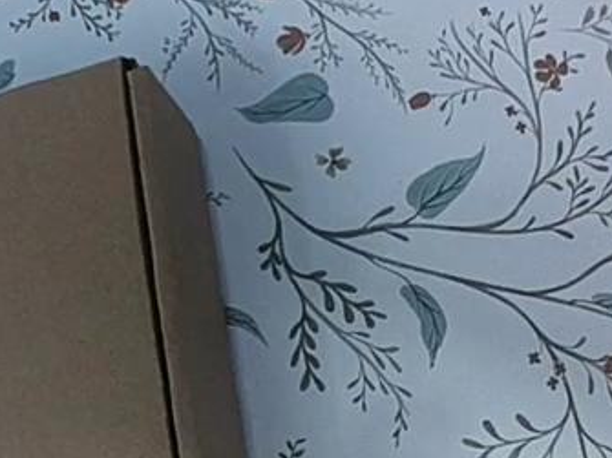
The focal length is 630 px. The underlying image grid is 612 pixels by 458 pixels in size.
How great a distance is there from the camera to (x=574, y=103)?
20.9 centimetres

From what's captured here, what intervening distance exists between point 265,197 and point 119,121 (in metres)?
0.069

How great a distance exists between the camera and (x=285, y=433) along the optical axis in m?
0.200

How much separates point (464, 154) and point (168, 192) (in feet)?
0.341

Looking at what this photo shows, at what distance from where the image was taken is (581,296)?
0.198 metres

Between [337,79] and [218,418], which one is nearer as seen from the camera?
[218,418]

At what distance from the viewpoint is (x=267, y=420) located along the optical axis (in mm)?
201

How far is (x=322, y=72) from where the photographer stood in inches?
8.70

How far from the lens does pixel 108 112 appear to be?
16.0 centimetres

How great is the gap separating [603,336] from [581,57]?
0.325ft

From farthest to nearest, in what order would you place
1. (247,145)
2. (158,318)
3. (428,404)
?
1. (247,145)
2. (428,404)
3. (158,318)

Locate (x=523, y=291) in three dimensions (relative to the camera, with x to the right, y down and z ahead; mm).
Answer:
(73, 21, 200)

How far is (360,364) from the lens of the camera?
20.2 centimetres

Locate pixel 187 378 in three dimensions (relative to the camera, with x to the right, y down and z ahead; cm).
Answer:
(-2.9, 3.7, 14.9)

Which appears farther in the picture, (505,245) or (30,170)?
(505,245)

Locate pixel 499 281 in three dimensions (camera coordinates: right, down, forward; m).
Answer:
(0.065, 0.018, 0.201)

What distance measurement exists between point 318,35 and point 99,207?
11.2 centimetres

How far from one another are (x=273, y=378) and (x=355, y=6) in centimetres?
13.8

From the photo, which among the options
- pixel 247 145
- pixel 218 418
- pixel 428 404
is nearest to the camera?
pixel 218 418

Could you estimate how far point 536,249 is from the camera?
7.95 inches

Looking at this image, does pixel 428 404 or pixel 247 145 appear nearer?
pixel 428 404

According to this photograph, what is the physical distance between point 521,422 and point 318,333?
7.5 centimetres

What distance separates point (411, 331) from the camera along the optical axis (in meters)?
0.202
